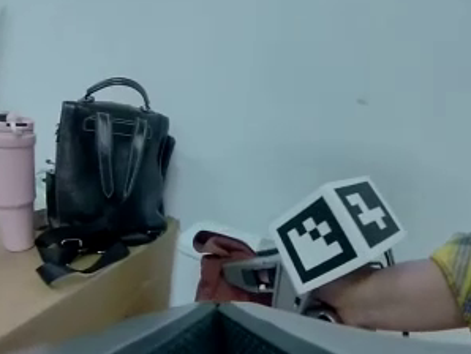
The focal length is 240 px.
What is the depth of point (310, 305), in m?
0.20
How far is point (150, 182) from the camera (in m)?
0.54
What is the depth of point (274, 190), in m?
0.56
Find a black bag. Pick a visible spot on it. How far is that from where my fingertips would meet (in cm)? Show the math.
Where the fingertips would meet: pixel (233, 300), depth: about 11.0 cm
Black bag: pixel (114, 149), depth: about 43.5 cm
Ahead = object depth - fingertip depth = 43.5 - 11.0 = 32.5 cm
Right of the fingertips: about -20.5 cm
Down from the fingertips: about -13.3 cm
Total distance = sqrt(ahead^2 + right^2 + down^2) = sqrt(32.5^2 + (-20.5)^2 + (-13.3)^2) = 40.7 cm
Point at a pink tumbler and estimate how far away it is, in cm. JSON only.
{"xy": [8, 138], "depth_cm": 33.0}
